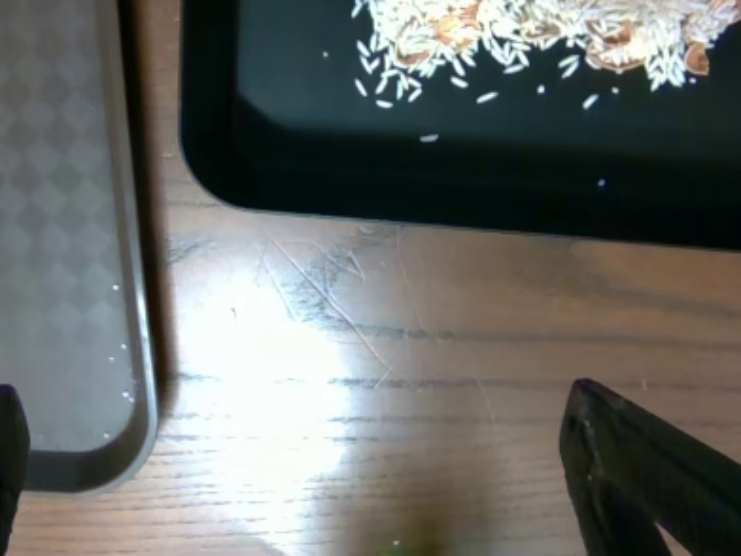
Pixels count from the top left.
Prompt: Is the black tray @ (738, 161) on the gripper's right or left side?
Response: Right.

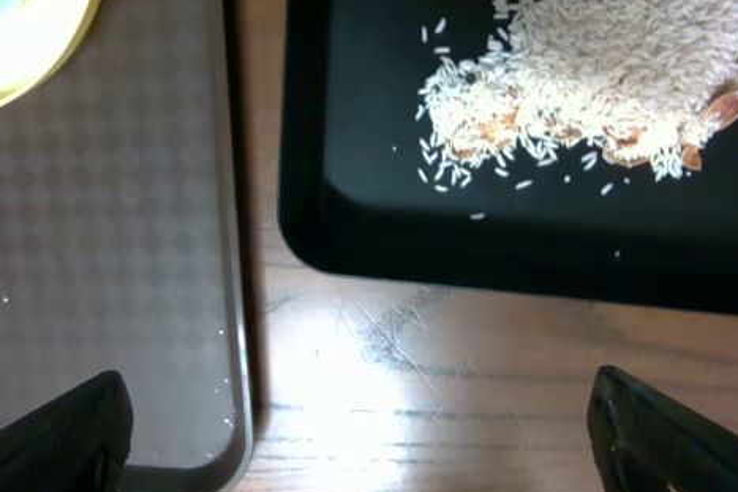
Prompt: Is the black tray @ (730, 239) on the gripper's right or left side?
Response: Right.

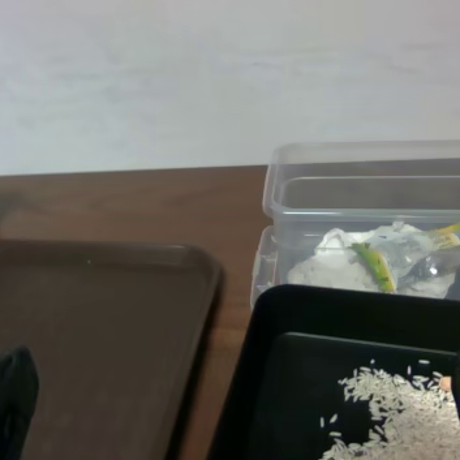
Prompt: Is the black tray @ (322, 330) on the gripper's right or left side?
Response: Right.

